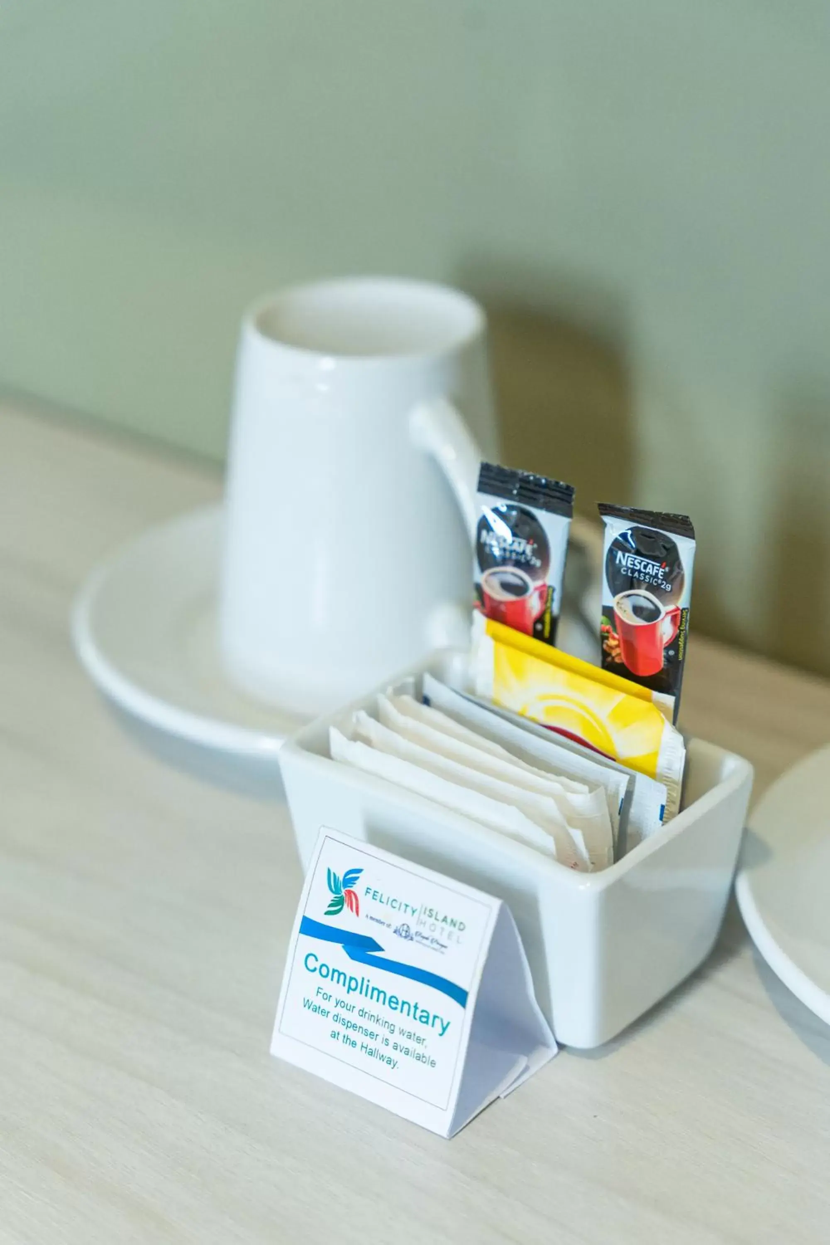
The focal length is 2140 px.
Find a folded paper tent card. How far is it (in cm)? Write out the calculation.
Pixel: (406, 987)
Endpoints: (309, 870), (500, 1094)
Apparent span = sqrt((500 - 309)^2 + (1094 - 870)^2) = 294 px
Actual span: about 5.8 cm
Distance from the camera = focal length * actual span / apparent span = 2140 * 5.8 / 294 = 42.2 cm
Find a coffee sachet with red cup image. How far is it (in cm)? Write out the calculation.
Pixel: (647, 595)
Endpoints: (642, 511), (674, 720)
Apparent span = sqrt((674 - 642)^2 + (720 - 511)^2) = 211 px
Actual span: about 4.2 cm
Distance from the camera = focal length * actual span / apparent span = 2140 * 4.2 / 211 = 42.6 cm
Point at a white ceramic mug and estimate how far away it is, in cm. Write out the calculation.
Pixel: (351, 487)
Endpoints: (310, 711), (385, 278)
Apparent span = sqrt((385 - 310)^2 + (711 - 278)^2) = 439 px
Actual span: about 10.6 cm
Distance from the camera = focal length * actual span / apparent span = 2140 * 10.6 / 439 = 51.7 cm
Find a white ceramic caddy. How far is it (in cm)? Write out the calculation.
Pixel: (549, 900)
Endpoints: (280, 762), (717, 934)
Apparent span = sqrt((717 - 280)^2 + (934 - 762)^2) = 470 px
Actual span: about 9.3 cm
Distance from the camera = focal length * actual span / apparent span = 2140 * 9.3 / 470 = 42.3 cm
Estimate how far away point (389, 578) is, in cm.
51.6
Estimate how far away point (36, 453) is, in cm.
72.4
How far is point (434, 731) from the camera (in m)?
0.439
